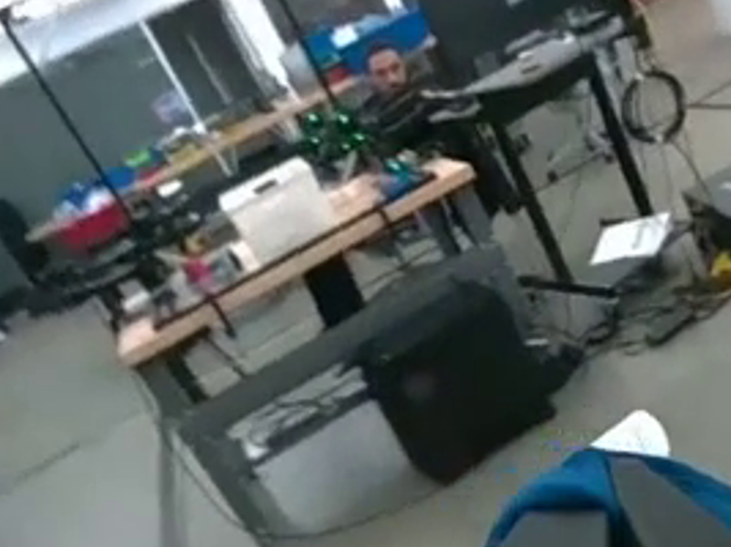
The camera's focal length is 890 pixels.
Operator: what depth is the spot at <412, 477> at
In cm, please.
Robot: It's 298.5 centimetres away.
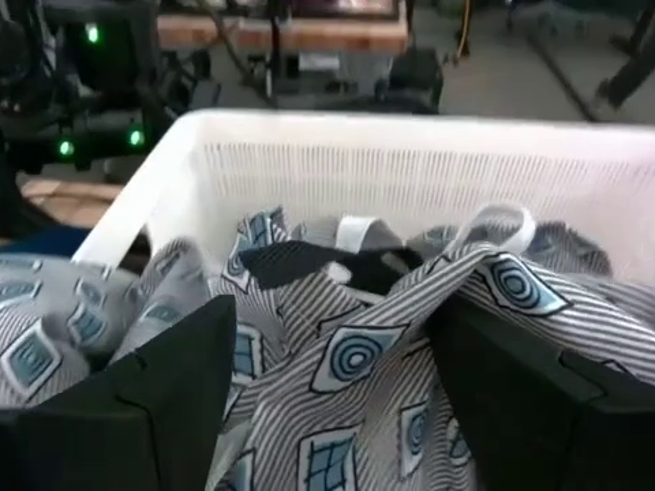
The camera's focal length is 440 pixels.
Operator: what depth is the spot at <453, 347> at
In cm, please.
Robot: It's 9.4 centimetres away.
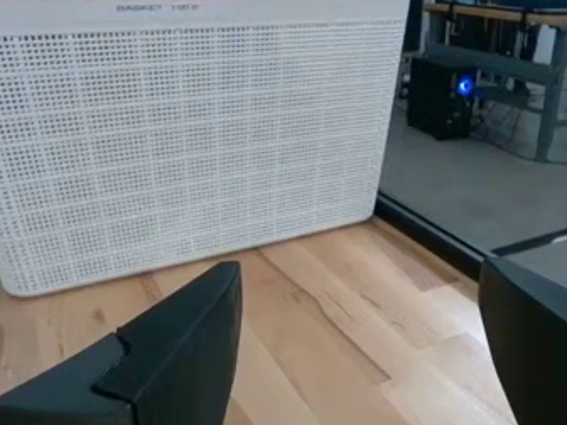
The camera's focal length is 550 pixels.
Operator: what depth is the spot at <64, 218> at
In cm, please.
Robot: It's 40.8 centimetres away.
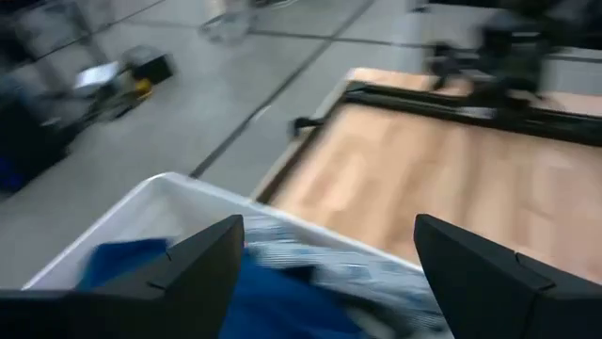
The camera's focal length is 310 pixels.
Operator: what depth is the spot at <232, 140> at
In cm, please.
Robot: It's 215.0 centimetres away.
